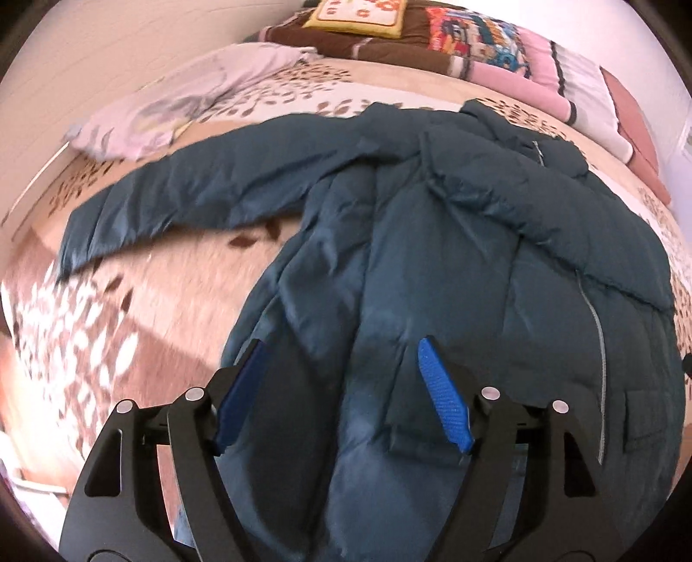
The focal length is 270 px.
Range to the lilac garment near (x=182, y=108) (centimetres)? Leave out the unit. 35
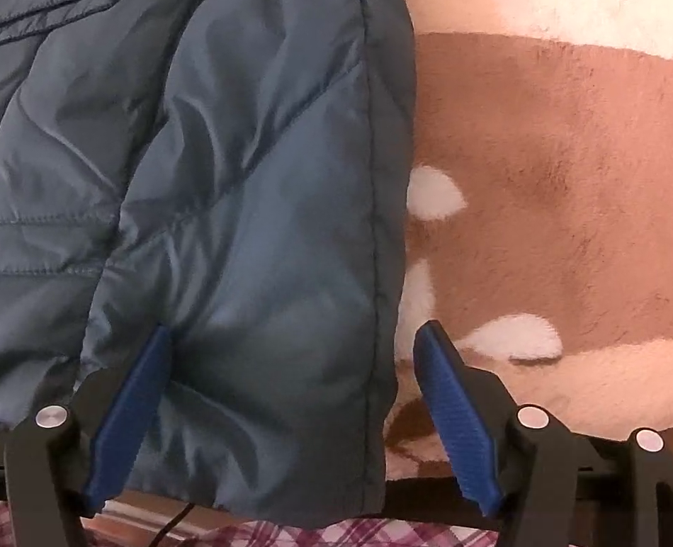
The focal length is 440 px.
Range to the spot at pixel (x=171, y=32) (centimetres)? Leave out the unit. 13
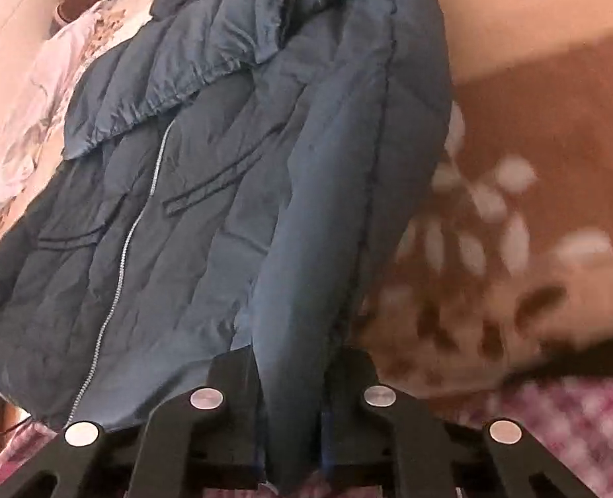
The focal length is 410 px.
Range to the jacket near (x=239, y=156) (centimetres)? Leave out the unit. 28
